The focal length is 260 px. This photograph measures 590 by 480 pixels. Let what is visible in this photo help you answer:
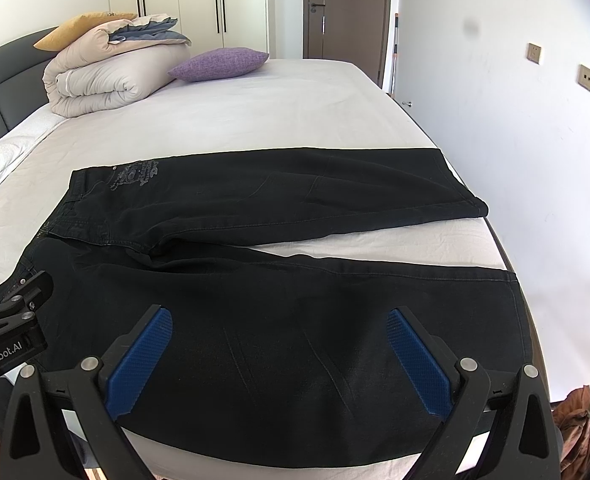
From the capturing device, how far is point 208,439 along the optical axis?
0.218 meters

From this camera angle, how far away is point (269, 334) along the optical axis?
304 mm

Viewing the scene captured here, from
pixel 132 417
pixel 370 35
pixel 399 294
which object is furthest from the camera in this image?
pixel 370 35

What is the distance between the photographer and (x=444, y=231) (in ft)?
1.390

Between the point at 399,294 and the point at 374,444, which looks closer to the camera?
the point at 374,444

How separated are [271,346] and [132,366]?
235 millimetres

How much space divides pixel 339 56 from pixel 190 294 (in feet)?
10.386

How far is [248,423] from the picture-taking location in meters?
0.234

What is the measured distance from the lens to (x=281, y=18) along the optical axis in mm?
2201

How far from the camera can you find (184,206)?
17.41 inches

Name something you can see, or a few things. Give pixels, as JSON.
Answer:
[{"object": "white wall", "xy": [541, 151]}]

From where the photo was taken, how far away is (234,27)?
1951 millimetres

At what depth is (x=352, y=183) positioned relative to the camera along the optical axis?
1.611 feet

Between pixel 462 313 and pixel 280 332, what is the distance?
10.32 inches

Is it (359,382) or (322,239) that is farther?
(322,239)

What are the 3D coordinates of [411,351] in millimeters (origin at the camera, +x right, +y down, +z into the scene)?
(47, 44, 92)

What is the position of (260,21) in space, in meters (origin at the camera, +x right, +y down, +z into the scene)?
(-0.311, -2.134, 1.916)

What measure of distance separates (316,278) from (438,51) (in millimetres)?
2197
